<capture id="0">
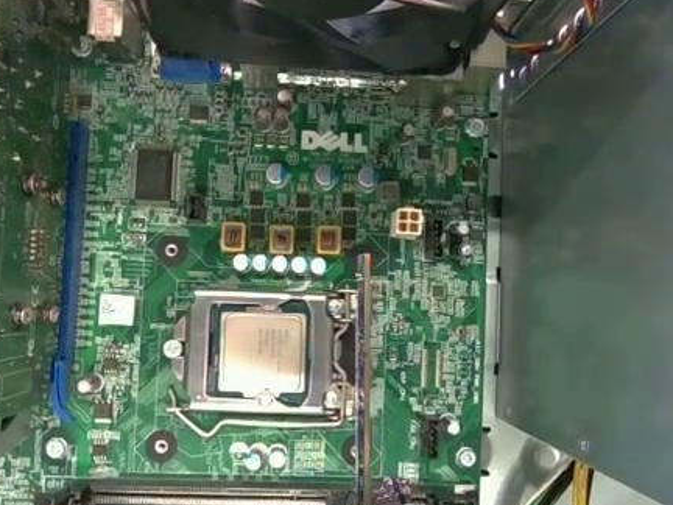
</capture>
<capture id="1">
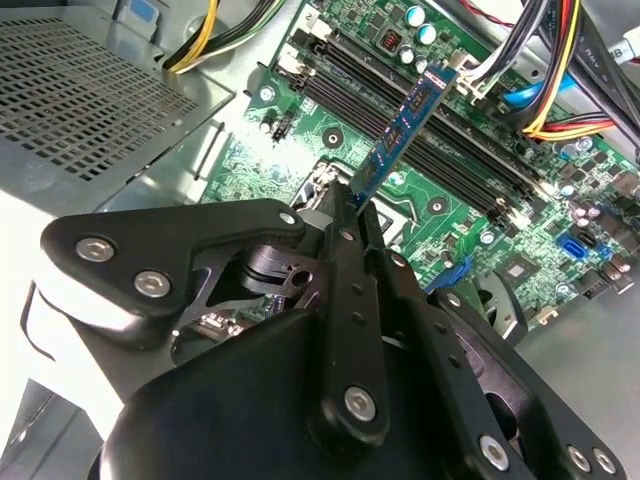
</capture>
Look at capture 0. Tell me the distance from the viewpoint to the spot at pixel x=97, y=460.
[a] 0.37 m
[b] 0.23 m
[b]
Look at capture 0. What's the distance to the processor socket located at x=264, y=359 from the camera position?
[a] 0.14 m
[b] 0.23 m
[b]
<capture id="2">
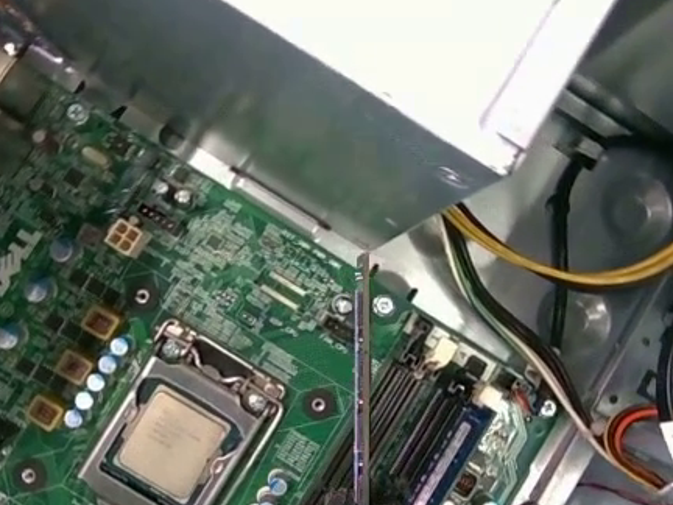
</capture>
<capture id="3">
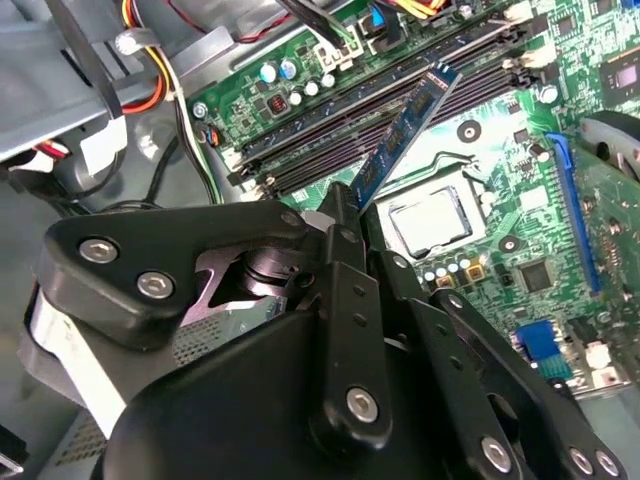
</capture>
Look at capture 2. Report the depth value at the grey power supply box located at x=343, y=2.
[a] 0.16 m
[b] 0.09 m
[b]
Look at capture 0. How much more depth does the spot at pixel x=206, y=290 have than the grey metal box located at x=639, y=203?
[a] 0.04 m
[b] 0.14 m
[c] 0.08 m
[c]
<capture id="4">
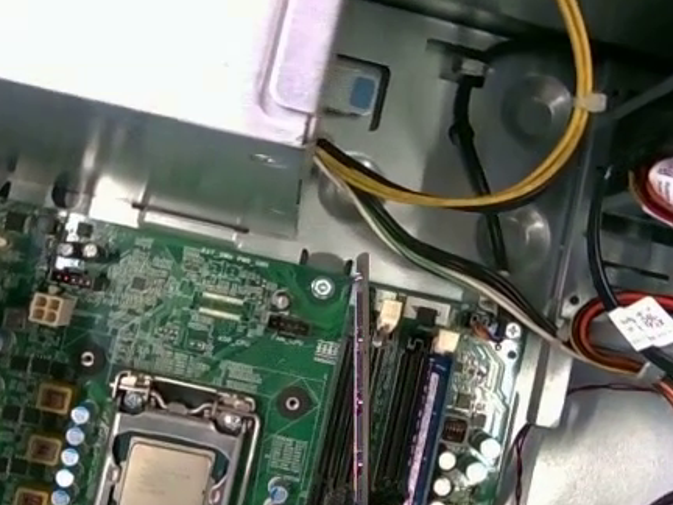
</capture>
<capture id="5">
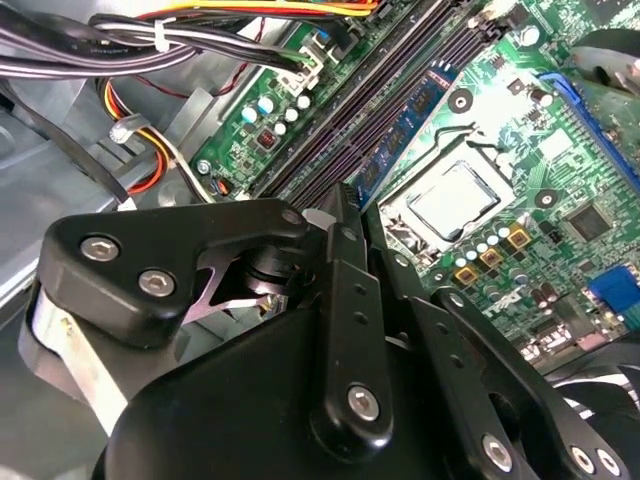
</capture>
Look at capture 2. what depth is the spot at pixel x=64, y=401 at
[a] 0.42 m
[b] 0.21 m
[b]
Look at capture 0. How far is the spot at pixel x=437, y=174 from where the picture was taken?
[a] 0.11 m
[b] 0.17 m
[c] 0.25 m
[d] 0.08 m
[c]
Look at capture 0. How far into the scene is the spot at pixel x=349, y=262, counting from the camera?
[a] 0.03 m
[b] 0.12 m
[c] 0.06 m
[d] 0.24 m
[d]
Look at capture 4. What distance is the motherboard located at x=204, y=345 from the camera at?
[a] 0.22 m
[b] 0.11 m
[a]
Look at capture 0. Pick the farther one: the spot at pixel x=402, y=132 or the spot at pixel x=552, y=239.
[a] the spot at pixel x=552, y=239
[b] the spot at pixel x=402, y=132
[b]
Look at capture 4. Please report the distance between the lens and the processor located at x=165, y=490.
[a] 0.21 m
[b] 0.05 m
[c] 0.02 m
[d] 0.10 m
[a]
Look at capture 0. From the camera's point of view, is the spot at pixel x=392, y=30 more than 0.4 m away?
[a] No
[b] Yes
[a]
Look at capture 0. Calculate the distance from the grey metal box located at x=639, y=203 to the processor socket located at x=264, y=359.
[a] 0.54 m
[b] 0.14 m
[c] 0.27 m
[b]
